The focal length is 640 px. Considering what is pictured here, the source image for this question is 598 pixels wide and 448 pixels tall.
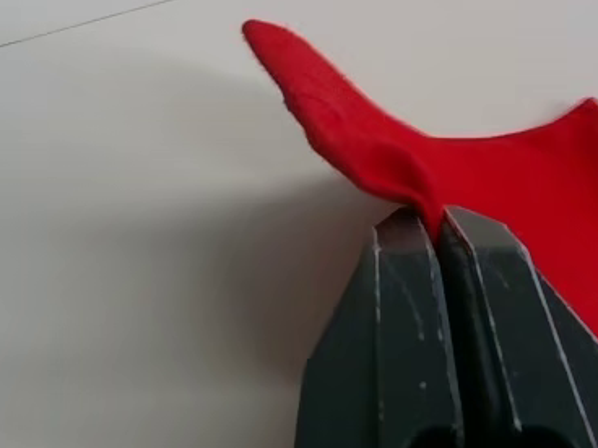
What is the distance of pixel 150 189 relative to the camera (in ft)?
0.465

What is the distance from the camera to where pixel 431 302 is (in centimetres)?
6.6

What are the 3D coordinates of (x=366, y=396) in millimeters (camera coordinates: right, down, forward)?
(6, 16, 60)

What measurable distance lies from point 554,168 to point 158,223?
0.293 feet

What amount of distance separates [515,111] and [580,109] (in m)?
0.017

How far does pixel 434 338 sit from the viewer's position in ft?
0.204

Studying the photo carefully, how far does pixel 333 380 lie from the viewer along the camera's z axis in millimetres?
62

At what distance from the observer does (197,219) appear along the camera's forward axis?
137 millimetres

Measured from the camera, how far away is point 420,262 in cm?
7.1

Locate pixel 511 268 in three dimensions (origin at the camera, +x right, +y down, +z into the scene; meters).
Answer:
(0.023, 0.005, 0.068)

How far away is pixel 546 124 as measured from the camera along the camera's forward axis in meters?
0.155

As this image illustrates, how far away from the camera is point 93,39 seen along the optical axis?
0.168m

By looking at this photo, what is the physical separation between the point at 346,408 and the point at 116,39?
13.7 cm

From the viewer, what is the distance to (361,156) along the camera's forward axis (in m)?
0.094

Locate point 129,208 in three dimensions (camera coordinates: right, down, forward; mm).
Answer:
(-36, -3, 139)
